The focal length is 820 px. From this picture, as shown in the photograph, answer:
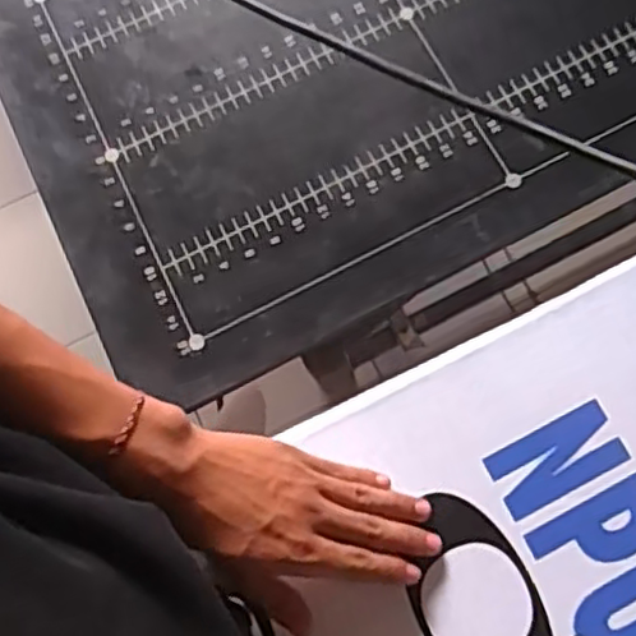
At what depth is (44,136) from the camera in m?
0.624

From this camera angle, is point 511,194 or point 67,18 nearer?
point 511,194

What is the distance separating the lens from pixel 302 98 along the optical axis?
0.606 metres

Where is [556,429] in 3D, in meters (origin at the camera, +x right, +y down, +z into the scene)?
(0.155, 0.072, 0.537)

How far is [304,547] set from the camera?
1.573 ft

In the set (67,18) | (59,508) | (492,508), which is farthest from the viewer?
(67,18)

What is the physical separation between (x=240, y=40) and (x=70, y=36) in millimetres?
142

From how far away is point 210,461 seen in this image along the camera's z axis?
47.5 centimetres

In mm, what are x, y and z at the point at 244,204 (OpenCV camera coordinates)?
(-53, -83, 591)

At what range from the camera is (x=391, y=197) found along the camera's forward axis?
23.06 inches

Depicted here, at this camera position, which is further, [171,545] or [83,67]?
[83,67]

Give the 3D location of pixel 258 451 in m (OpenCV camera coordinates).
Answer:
(-0.035, 0.077, 0.494)

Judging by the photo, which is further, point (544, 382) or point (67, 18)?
point (67, 18)

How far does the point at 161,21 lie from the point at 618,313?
416 millimetres

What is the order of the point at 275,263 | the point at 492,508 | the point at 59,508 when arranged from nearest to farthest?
the point at 59,508 → the point at 492,508 → the point at 275,263

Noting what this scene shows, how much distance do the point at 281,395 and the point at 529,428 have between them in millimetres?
234

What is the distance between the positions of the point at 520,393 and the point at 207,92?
1.053 ft

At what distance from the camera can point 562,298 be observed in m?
0.556

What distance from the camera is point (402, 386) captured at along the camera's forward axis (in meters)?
0.557

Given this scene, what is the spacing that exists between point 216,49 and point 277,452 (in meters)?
0.318

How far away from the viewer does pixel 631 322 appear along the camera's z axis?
0.544 metres

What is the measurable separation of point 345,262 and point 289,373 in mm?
153

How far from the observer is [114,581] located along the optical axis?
367 mm
